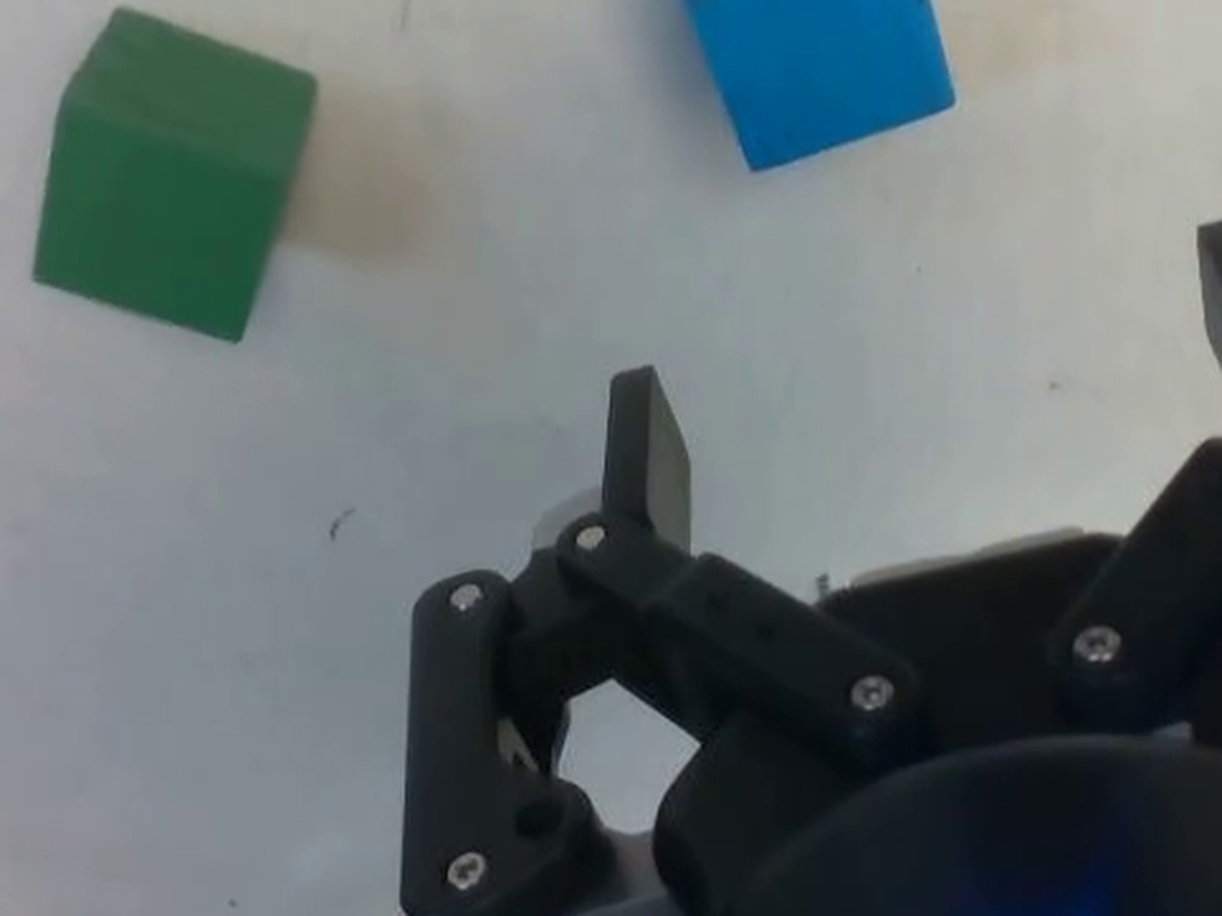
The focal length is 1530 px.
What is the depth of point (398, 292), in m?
0.430
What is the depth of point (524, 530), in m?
0.491
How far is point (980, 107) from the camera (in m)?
0.398
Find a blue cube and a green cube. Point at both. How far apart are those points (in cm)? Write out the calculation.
Blue cube: pixel (818, 18), depth ~ 32.8 cm
Green cube: pixel (178, 173), depth ~ 34.9 cm
Offset across the image ~ 14.6 cm
Depth offset = 34.9 - 32.8 = 2.1 cm
Distance = sqrt(offset across the image**2 + depth offset**2) = sqrt(14.6**2 + 2.1**2) = 14.8 cm
